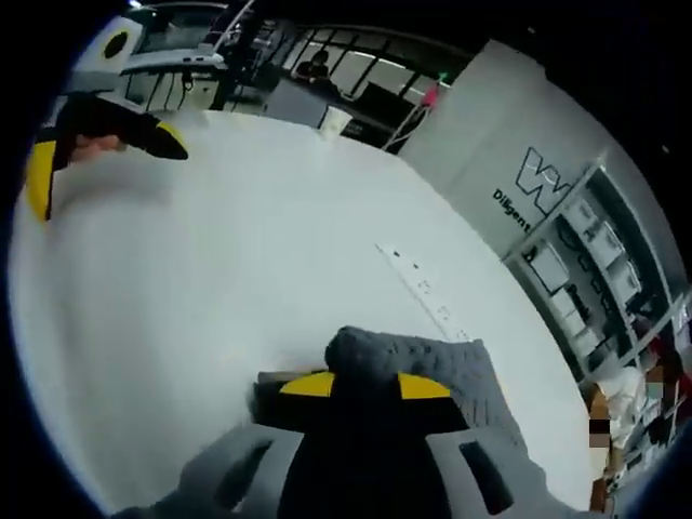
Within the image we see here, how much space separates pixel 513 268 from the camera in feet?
6.37

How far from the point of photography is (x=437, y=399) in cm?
8.0

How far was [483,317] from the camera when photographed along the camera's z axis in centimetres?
34.7

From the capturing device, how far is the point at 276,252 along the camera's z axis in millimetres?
205

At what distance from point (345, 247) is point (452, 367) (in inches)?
6.98

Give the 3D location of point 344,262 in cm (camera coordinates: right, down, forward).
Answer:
(-1.4, -0.7, 24.9)

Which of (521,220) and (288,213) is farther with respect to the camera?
(521,220)

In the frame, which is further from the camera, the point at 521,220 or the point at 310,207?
the point at 521,220

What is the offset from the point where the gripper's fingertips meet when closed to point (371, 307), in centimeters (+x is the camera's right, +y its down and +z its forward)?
(0.2, -1.7, 9.8)

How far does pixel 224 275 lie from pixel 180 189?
12.7cm

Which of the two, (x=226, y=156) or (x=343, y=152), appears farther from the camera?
(x=343, y=152)

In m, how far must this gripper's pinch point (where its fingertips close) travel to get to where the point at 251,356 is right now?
0.08

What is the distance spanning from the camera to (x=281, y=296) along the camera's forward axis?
0.586ft

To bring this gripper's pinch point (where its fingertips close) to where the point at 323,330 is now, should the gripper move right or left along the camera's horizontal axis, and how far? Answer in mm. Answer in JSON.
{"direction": "left", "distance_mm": 39}

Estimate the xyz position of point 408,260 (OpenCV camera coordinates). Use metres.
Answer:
(0.073, -0.013, 0.326)

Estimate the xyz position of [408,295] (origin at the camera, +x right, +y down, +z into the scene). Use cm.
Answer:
(6.1, 3.2, 27.0)

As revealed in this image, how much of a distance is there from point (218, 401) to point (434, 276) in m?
0.32

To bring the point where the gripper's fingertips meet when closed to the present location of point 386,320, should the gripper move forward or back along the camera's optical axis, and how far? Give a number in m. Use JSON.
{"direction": "forward", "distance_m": 0.096}

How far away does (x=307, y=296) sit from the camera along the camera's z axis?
0.631 feet

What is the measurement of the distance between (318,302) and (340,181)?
26.6 cm

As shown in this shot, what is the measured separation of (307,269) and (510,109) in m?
2.70

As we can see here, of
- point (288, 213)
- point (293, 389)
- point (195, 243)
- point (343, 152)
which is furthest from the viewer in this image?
point (343, 152)

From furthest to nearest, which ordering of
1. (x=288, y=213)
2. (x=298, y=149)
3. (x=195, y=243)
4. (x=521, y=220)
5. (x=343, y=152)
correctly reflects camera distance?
1. (x=521, y=220)
2. (x=343, y=152)
3. (x=298, y=149)
4. (x=288, y=213)
5. (x=195, y=243)

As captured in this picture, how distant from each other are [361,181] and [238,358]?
0.41m

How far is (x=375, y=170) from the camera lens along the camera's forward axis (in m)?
0.55

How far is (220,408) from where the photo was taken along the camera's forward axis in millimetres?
100

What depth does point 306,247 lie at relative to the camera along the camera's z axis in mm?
233
